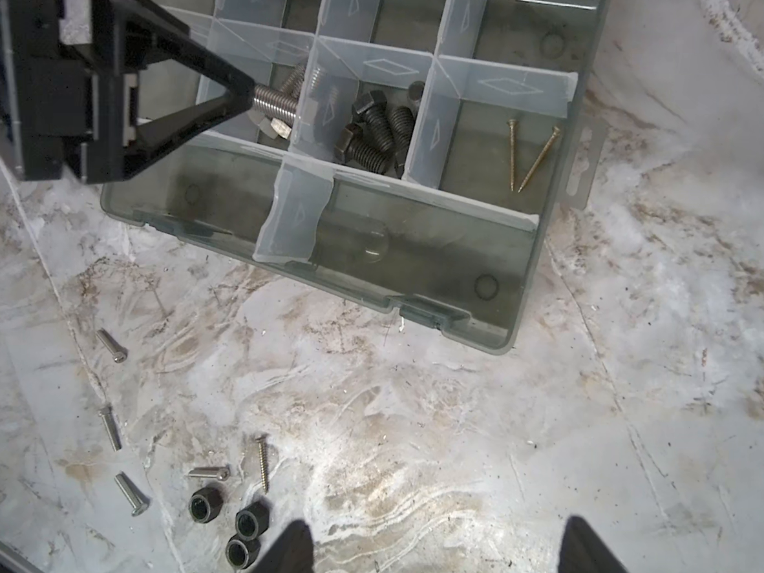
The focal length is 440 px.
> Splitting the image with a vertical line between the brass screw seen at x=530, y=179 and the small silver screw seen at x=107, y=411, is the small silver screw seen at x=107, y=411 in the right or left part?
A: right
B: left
B
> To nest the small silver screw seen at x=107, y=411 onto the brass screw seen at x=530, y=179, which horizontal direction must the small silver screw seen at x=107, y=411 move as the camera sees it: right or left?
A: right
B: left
A
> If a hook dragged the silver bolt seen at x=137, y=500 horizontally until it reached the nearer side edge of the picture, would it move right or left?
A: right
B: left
B
